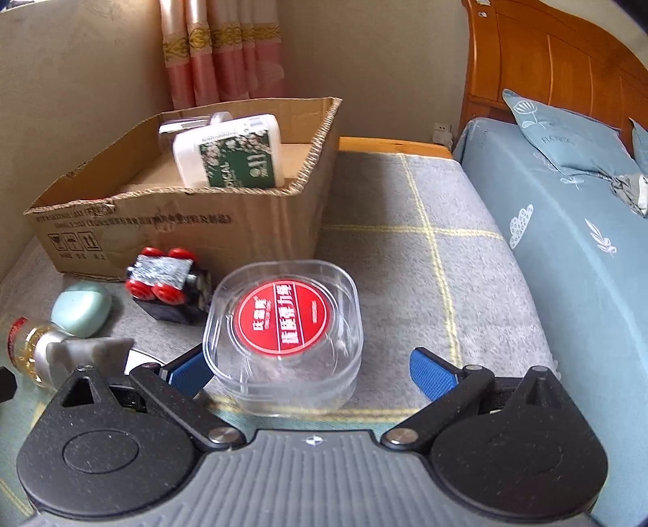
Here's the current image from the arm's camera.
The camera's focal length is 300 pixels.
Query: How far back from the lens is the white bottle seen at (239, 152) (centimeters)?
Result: Approx. 21.3 cm.
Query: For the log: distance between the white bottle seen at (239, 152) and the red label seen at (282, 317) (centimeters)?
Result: Approx. 15.1 cm.
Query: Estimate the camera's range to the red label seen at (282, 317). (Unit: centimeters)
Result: Approx. 12.1 cm.
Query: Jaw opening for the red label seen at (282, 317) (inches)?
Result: Approx. 1.5 in.
